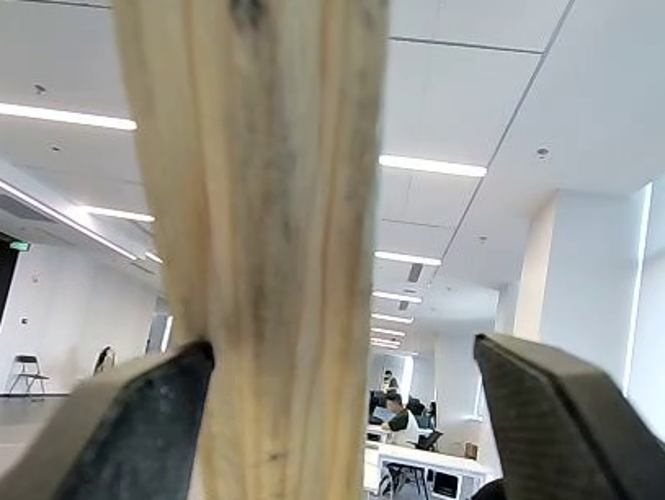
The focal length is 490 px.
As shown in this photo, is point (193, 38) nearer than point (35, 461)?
No

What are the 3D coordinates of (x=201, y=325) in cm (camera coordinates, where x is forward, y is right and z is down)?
(9.6, -2.6, 1.5)

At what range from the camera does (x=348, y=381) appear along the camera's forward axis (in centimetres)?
9.8

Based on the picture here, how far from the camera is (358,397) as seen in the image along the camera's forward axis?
10.0 cm

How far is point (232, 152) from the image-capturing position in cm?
8.8

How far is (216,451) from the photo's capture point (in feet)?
0.336

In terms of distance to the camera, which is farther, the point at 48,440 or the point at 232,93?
the point at 232,93

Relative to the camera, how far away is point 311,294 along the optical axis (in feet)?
0.306

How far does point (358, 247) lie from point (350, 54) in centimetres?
3.2

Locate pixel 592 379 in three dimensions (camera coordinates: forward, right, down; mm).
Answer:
(68, 36, 18)

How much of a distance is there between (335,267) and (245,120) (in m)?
0.030

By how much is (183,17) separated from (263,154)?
0.081ft

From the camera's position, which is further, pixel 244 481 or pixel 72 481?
pixel 244 481

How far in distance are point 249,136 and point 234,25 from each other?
0.053 feet

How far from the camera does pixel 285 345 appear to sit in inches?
3.73

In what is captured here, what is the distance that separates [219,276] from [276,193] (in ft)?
0.063

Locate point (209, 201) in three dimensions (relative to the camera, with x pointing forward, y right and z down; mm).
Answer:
(91, -22, -8)

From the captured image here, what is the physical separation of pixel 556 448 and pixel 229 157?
0.224 feet

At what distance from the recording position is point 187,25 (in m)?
0.088

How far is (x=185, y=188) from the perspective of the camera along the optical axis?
0.093 metres

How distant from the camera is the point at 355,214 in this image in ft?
0.302
